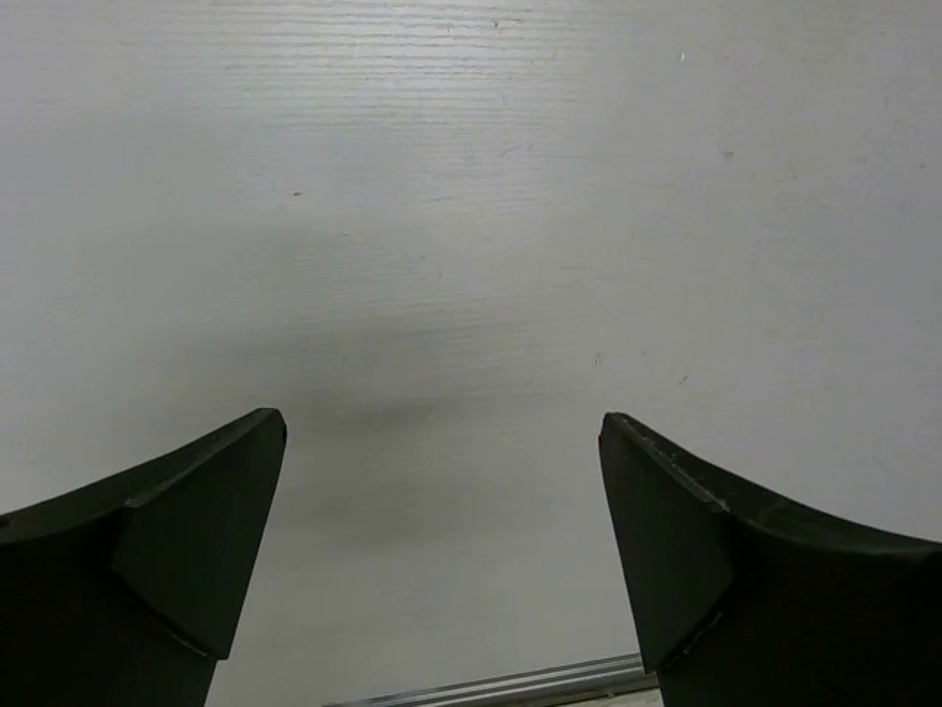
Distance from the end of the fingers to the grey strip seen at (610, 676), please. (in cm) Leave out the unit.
31.2
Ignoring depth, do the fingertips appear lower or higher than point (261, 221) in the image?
lower
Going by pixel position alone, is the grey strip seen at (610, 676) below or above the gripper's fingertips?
below
